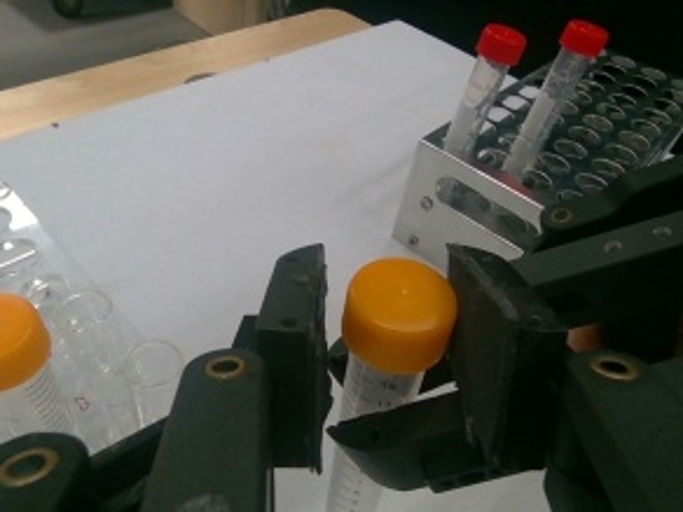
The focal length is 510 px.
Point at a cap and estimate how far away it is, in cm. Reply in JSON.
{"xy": [501, 43], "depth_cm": 23.6}
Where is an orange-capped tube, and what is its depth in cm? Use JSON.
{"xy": [401, 305], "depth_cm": 9.3}
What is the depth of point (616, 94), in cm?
34.9
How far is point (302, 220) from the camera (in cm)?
33.0
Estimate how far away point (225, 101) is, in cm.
41.4
